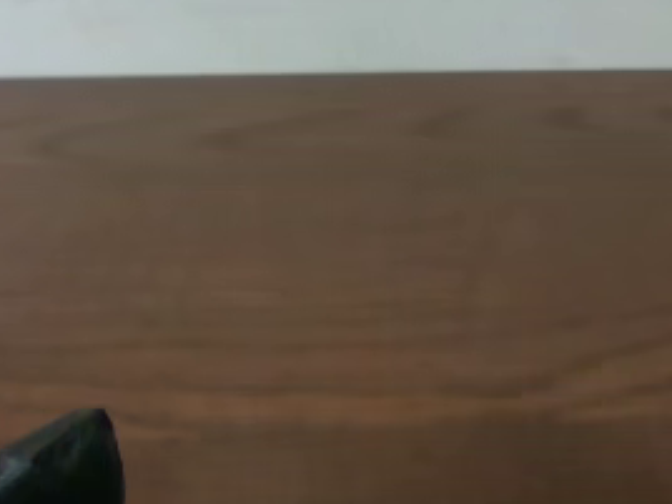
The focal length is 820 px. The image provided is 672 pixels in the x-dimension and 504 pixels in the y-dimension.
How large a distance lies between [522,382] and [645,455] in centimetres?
6.0

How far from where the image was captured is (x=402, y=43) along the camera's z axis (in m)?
0.58

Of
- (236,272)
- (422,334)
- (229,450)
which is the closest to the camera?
(229,450)

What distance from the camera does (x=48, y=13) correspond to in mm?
608

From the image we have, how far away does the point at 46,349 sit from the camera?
39.3cm

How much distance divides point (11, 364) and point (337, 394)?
142mm

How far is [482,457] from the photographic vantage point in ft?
1.03

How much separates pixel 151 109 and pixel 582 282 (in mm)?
330

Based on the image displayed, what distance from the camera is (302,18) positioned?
584 millimetres

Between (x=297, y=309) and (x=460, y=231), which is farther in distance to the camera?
(x=460, y=231)

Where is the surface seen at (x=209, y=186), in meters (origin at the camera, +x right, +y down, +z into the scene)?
(-0.069, -0.038, 0.492)

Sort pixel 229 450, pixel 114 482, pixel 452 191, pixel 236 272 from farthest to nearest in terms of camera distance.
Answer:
pixel 452 191 > pixel 236 272 > pixel 229 450 > pixel 114 482

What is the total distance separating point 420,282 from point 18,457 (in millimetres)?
321

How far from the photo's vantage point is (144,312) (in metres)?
0.41

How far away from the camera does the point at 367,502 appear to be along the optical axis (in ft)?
1.00

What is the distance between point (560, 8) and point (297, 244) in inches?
10.63

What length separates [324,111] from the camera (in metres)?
0.56

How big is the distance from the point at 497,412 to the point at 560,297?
0.08 m

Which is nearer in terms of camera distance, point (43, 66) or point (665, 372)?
point (665, 372)

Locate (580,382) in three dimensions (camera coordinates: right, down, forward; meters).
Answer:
(0.103, 0.056, 0.336)

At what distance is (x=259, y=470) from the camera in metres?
0.32

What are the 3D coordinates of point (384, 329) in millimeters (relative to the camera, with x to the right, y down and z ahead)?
(24, 35, 377)

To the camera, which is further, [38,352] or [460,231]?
[460,231]
